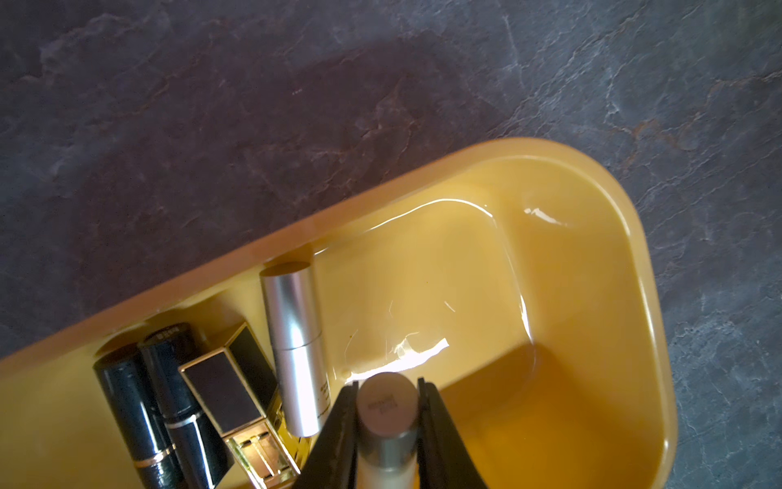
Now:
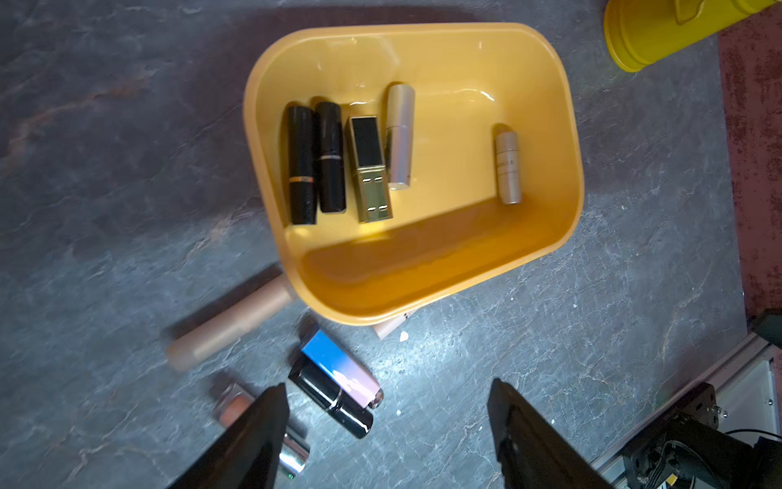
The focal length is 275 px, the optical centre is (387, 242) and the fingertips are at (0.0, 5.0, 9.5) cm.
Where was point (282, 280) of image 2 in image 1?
out of view
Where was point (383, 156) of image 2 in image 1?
[261, 404]
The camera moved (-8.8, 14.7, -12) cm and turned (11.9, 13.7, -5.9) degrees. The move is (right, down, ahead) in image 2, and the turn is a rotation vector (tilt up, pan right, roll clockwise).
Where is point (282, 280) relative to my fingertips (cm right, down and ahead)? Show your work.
Match in image 1: out of view, so can't triangulate
Depth by eye ~ 19.8 cm
Right of the camera = (x - centre x) * depth / focal length = (282 - 387) * 19.8 / 275 = -7.6 cm
Down from the camera = (y - centre y) * depth / focal length = (280 - 242) * 19.8 / 275 = 2.7 cm
Offset = (right, down, depth) - fingertips = (-7.6, 2.7, 19.8) - (0.0, 5.0, 9.5) = (-7.6, -2.3, 10.3) cm
Between the fingers? no
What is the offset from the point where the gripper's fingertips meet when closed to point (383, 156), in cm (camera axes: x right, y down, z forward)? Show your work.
Match in image 1: (261, 404)
Lens distortion: small
Without the rotation = (261, 404) rotated by (-11.9, -13.7, 5.9) degrees = (107, 512)
Parallax in y = 512 - 156 = 356 px
Pixels from centre = 512 - 242 = 270 px
Depth = (focal length * move down - pixels from centre * move ahead) / parallax = (275 * 14.7 - 270 * (-12)) / 356 = (4042.5 - (-3240)) / 356 = 7282.5 / 356 = 20.5 cm
Right of the camera ~ -0.3 cm
Down from the camera ~ -6.0 cm
Offset = (right, down, depth) - fingertips = (-0.3, -6.0, 20.5) - (0.0, 5.0, 9.5) = (-0.3, -11.0, 11.0) cm
Between the fingers? no
